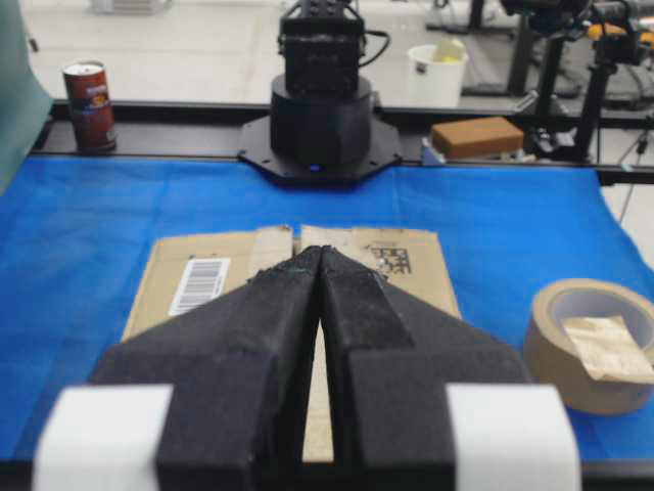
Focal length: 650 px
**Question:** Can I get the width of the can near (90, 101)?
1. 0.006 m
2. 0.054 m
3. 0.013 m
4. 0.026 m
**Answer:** 2

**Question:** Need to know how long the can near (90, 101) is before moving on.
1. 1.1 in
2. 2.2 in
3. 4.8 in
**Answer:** 3

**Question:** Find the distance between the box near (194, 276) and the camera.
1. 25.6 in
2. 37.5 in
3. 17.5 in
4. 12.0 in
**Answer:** 3

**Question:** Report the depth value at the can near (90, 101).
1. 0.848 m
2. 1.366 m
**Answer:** 1

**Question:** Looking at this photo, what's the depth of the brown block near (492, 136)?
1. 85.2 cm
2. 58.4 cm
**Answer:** 1

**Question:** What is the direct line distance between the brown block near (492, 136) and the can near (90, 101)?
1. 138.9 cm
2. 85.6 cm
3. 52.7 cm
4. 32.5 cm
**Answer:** 3

